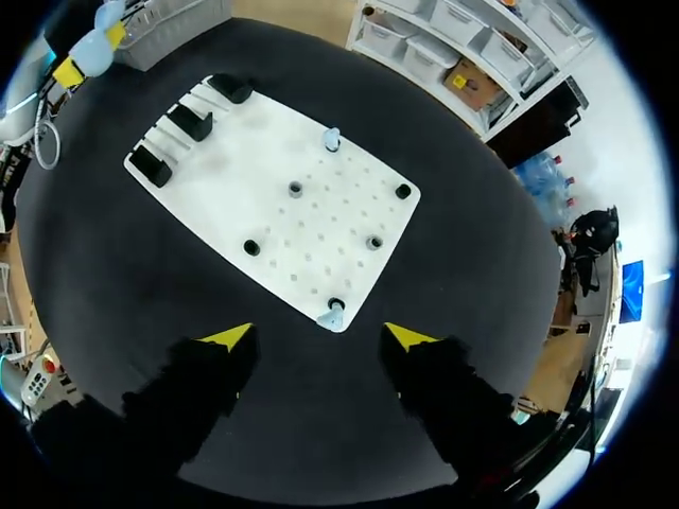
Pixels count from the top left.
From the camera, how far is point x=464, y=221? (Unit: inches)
8.7 inches
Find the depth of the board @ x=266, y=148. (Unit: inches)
7.5 inches
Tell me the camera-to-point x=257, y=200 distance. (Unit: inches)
7.2 inches
